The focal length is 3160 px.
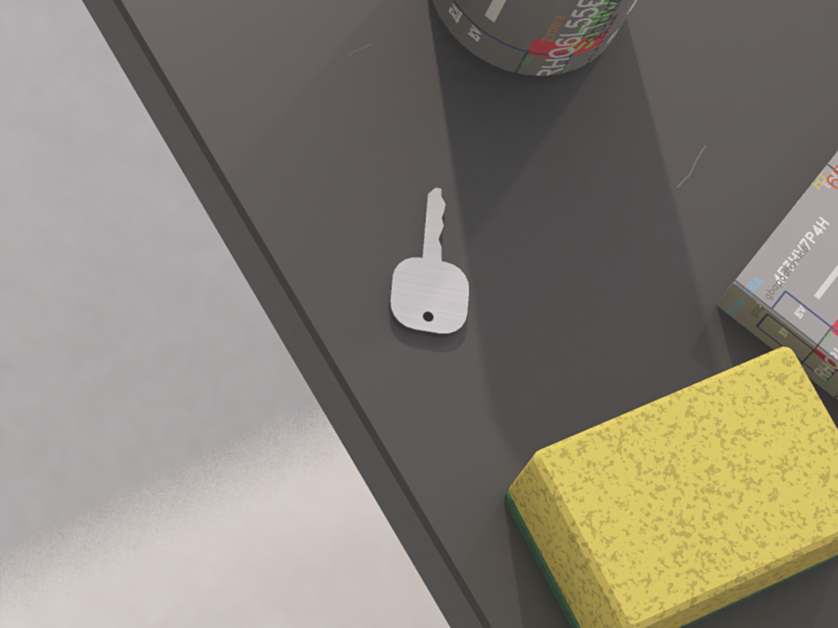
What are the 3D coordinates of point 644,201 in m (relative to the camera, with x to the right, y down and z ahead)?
(0.081, -0.041, 1.134)

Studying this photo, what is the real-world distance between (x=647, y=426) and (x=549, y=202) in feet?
0.36

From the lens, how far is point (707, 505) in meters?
1.05

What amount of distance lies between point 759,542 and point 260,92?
0.24 m

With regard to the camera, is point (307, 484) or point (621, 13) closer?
point (621, 13)

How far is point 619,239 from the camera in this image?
112.5cm

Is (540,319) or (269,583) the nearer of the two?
(540,319)

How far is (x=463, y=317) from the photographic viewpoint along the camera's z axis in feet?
3.59

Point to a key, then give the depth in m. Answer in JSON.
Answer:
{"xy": [429, 283], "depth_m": 1.096}

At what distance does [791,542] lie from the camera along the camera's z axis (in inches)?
41.24

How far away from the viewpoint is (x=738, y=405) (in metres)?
1.06

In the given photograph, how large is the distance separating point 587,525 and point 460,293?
10.8cm

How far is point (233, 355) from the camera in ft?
5.75

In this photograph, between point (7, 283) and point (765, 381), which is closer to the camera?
point (765, 381)

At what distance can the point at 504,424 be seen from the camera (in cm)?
108.6

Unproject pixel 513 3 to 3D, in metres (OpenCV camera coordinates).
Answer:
(0.033, -0.108, 1.097)

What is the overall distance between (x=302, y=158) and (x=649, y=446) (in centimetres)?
16.4

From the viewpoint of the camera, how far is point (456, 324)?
1092mm
